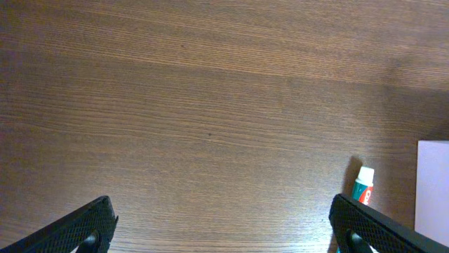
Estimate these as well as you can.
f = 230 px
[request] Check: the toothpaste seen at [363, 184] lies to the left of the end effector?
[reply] No.
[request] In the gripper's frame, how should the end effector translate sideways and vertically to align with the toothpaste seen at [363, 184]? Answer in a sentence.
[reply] The alignment correction needed for the toothpaste seen at [363, 184] in the gripper's own frame is 191 millimeters right and 137 millimeters down.
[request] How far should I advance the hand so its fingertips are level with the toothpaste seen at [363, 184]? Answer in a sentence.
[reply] Depth-wise, along the approach, the toothpaste seen at [363, 184] lies in front of the fingers by 176 millimeters.
